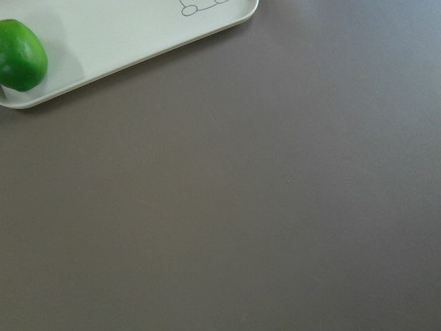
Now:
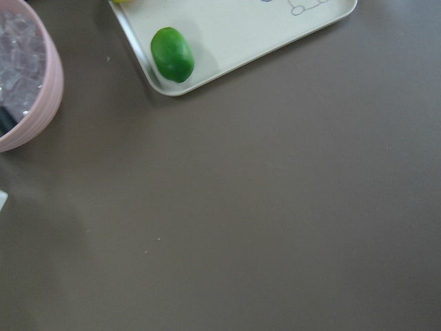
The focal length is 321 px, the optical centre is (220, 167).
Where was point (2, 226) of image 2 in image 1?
out of view
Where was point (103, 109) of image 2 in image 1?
out of view
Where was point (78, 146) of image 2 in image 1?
out of view
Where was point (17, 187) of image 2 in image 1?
out of view
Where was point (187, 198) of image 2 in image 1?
out of view
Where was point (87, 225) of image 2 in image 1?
out of view
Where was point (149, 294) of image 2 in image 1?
out of view
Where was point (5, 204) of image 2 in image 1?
out of view
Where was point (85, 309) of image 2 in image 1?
out of view
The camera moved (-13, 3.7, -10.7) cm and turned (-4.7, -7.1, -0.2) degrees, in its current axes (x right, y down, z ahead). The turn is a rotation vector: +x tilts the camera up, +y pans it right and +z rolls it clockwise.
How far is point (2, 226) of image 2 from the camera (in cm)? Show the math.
Match in image 1: out of view, so can't triangulate
Depth ≈ 42.3 cm
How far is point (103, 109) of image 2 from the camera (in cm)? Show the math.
Match in image 1: out of view, so can't triangulate
Depth ≈ 43.7 cm
